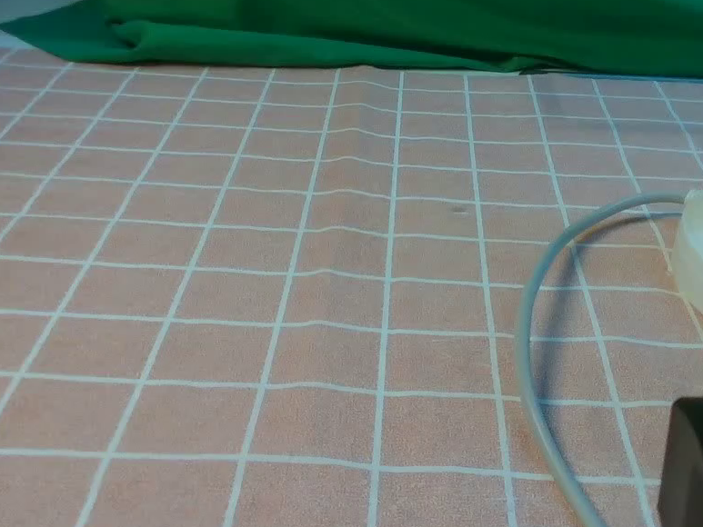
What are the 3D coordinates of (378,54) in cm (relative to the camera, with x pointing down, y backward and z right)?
(-16.0, -62.3, 2.1)

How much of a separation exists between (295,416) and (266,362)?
35 millimetres

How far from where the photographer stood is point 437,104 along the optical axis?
0.568 metres

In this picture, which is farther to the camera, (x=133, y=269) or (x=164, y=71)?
(x=164, y=71)

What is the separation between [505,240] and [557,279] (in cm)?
4.1

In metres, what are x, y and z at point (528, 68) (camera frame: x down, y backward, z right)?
(-0.150, -0.621, 0.136)

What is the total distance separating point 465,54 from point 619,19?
0.387ft

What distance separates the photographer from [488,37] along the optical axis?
62.0 centimetres

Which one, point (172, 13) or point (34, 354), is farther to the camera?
point (172, 13)

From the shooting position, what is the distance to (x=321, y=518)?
0.284 m

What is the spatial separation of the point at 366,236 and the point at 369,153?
0.096 meters

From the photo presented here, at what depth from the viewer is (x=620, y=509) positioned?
0.934 feet

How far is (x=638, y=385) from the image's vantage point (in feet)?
1.103

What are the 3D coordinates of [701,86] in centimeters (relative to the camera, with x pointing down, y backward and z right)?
(-13.3, -59.7, 26.3)

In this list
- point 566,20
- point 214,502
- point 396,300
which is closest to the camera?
point 214,502

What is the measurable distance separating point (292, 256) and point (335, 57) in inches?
10.07

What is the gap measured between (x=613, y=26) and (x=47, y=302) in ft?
1.454

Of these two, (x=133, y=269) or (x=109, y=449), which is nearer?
(x=109, y=449)

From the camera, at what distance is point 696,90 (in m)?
0.591

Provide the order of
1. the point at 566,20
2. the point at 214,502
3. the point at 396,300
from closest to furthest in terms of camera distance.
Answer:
the point at 214,502, the point at 396,300, the point at 566,20

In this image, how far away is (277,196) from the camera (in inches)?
18.28

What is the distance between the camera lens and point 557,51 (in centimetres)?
61.4

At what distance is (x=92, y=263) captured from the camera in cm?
41.1
